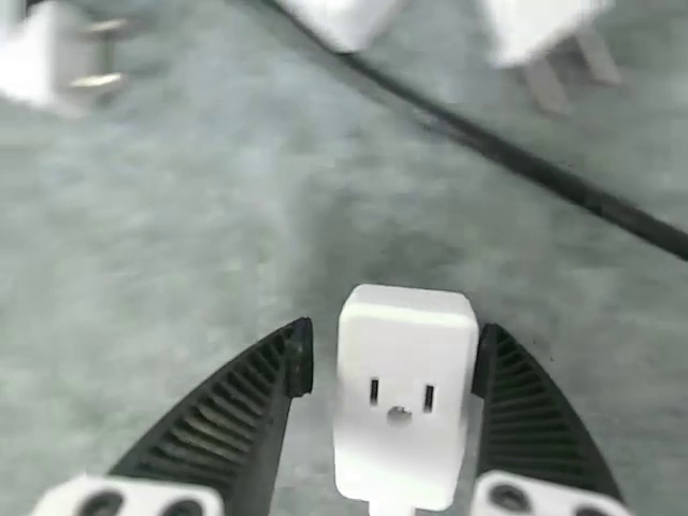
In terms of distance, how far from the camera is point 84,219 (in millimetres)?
129

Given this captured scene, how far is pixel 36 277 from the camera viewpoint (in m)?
0.13

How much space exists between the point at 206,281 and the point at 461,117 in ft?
0.26

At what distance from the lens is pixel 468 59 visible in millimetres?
120

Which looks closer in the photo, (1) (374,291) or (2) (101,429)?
(1) (374,291)

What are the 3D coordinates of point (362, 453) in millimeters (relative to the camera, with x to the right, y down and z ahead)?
(2, 47, 116)

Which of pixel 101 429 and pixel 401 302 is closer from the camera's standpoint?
pixel 401 302

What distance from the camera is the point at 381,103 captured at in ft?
0.40

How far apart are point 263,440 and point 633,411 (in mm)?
99

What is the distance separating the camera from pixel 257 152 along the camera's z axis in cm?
12.5

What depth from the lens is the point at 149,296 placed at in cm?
13.1

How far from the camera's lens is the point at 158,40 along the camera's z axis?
0.12 metres

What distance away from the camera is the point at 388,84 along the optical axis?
0.12 metres

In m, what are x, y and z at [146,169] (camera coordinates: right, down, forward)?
(-0.054, -0.023, 0.127)

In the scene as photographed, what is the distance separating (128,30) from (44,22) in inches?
0.75

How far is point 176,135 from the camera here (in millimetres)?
125

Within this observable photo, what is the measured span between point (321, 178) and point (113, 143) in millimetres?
55

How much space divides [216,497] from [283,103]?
0.09 metres

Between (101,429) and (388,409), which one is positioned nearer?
(388,409)

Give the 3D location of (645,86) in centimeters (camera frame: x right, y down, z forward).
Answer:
(7.1, -4.2, 11.8)

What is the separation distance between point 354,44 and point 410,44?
1.4 cm
